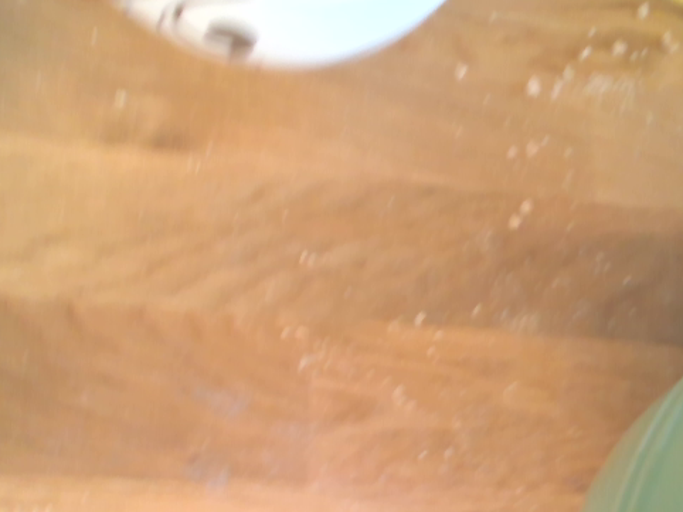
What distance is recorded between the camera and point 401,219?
26.8cm

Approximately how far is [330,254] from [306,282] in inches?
0.47

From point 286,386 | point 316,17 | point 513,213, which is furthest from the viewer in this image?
point 513,213

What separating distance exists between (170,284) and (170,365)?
23 millimetres

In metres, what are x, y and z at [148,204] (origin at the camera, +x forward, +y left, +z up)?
(0.253, 0.056, 0.015)

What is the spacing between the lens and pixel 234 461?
0.23m

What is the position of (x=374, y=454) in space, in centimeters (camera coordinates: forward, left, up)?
(24.1, -0.9, -5.6)

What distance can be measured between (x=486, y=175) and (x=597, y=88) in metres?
0.06

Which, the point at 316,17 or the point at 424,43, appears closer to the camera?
the point at 316,17

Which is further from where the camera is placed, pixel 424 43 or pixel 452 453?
pixel 424 43

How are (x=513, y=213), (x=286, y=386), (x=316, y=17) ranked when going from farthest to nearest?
(x=513, y=213) > (x=286, y=386) > (x=316, y=17)

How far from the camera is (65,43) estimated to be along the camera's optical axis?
26.5cm

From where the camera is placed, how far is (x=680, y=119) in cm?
30.4

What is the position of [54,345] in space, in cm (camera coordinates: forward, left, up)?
(23.4, 7.6, -2.4)

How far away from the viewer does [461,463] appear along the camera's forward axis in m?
0.25

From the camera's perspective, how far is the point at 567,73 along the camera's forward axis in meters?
0.30

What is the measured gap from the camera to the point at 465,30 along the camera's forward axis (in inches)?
11.71

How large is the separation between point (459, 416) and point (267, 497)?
0.199 feet

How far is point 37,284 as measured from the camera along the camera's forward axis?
239 millimetres

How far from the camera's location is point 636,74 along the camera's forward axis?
306 mm

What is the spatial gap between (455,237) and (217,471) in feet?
0.33
